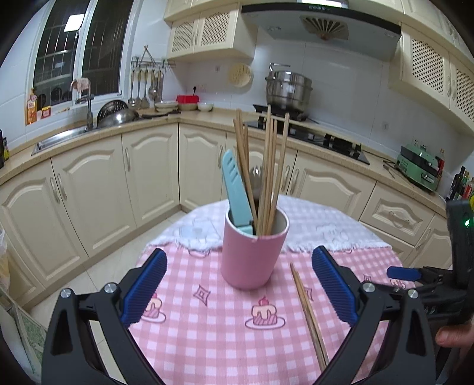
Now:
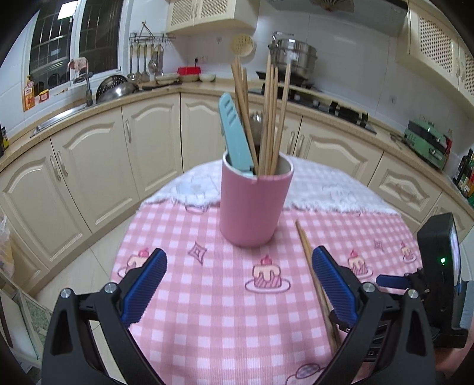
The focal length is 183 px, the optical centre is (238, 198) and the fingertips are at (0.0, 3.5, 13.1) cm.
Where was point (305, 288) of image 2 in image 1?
[298, 324]
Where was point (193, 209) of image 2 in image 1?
[196, 253]
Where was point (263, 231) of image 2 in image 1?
[261, 278]
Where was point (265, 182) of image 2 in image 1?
[264, 241]
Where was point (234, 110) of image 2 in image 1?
[236, 167]
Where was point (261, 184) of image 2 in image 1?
[260, 242]
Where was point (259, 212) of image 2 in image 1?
[257, 263]
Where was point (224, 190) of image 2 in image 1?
[226, 243]
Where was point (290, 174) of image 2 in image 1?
[286, 230]
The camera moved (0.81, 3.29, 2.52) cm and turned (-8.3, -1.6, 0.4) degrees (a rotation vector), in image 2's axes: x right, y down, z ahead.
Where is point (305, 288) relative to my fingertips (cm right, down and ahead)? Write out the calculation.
In image 1: (298, 324)
Lens distortion: too large to triangulate
Depth by eye ≈ 19.3 cm
Right of the camera ≈ 8.1 cm
Down from the camera ≈ 11.1 cm
From the fingertips = (right, down, depth) − fingertips = (8.1, 11.1, 19.3) − (0.0, 3.5, 13.1) = (8.1, 7.6, 6.2) cm
Between the fingers? no
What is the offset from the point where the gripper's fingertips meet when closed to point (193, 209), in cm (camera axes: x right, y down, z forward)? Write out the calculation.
In image 1: (196, 253)
Lens distortion: too large to triangulate
Depth by eye ≈ 28.0 cm
Right of the camera ≈ -7.1 cm
Down from the camera ≈ 1.8 cm
From the fingertips = (right, down, depth) − fingertips = (-7.1, 1.8, 28.0) − (0.0, 3.5, 13.1) = (-7.1, -1.7, 14.9) cm
Between the fingers? no
